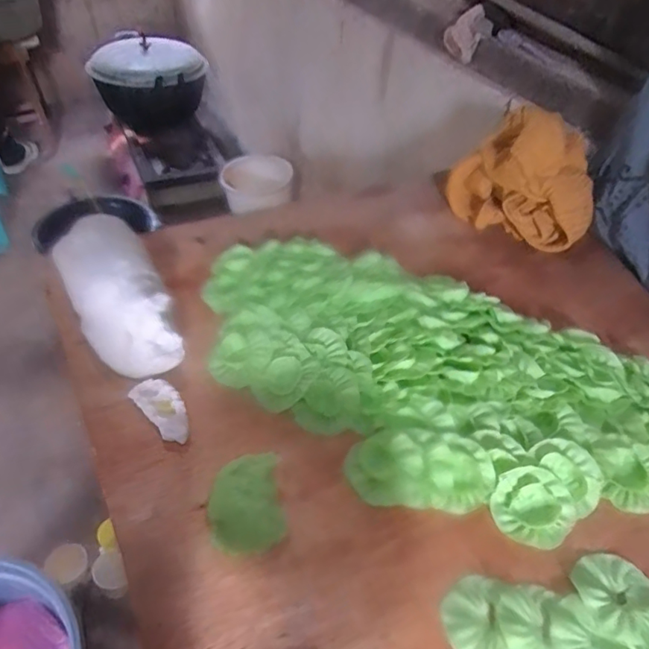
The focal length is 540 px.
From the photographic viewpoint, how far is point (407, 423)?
531 millimetres

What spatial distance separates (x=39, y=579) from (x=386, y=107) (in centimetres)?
123.7

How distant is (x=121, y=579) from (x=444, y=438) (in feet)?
2.633

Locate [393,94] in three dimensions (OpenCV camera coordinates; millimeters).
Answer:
(158, -531, 1248)

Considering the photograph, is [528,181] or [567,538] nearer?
[567,538]

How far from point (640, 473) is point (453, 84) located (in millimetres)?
788

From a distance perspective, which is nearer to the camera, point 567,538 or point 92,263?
point 567,538

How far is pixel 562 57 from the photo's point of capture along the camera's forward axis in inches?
34.41

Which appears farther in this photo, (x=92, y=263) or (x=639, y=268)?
(x=639, y=268)

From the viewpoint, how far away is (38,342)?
154.7cm

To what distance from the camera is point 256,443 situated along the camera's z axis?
0.525 m

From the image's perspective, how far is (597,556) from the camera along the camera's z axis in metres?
0.451

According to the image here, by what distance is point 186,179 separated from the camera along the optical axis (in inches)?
79.72

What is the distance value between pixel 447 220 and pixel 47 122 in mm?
2074

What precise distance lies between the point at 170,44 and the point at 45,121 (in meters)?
0.633

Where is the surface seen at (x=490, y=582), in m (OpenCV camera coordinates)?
(0.134, 0.207, 0.434)

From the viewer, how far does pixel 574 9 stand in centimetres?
89.9

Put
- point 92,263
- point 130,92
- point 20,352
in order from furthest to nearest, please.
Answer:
point 130,92 → point 20,352 → point 92,263

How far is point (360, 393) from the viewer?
558 millimetres

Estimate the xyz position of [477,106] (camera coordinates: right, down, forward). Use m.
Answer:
(0.279, -0.399, 0.987)

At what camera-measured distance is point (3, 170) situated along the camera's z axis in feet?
6.633

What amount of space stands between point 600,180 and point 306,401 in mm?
544

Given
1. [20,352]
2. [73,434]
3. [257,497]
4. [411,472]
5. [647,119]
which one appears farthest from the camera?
[20,352]
